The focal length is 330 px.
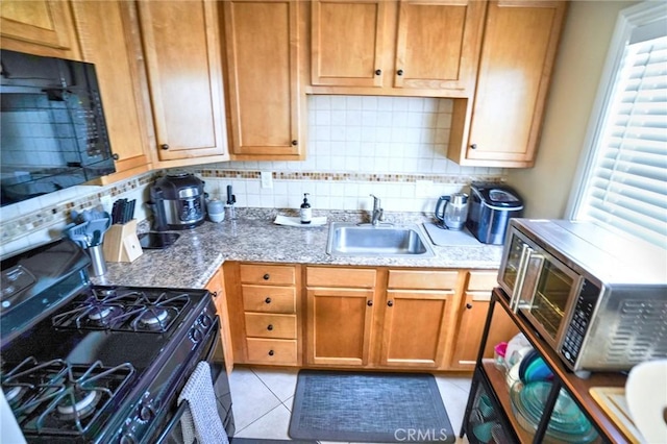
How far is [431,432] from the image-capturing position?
5.72 ft

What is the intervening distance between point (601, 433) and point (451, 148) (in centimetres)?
159

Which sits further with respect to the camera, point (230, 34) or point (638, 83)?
point (230, 34)

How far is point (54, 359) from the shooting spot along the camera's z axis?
0.99 metres

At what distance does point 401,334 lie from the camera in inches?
75.2

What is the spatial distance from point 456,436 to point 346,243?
1.21 meters

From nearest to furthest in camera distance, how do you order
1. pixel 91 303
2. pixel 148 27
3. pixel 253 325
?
pixel 91 303
pixel 148 27
pixel 253 325

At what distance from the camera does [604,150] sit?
1458mm

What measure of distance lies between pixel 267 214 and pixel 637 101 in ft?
6.47

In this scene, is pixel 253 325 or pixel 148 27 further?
pixel 253 325

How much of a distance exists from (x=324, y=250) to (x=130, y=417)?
1.13m

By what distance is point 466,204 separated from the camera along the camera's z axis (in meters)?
2.08

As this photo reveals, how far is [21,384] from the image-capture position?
0.87 meters

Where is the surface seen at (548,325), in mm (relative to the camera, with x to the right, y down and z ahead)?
(692, 333, 1060)

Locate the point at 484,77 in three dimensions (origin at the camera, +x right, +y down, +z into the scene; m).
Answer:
(0.78, -0.75, 1.71)

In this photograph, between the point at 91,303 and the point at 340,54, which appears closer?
the point at 91,303

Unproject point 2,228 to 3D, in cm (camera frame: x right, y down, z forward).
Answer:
(-121, 2, 121)

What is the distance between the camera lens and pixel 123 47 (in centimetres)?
142

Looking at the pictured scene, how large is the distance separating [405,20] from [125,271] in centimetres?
180

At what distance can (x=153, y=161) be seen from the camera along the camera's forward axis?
166cm

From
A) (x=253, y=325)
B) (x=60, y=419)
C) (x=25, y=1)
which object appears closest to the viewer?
(x=60, y=419)

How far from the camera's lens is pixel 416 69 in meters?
1.71

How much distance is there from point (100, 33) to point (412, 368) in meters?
2.24
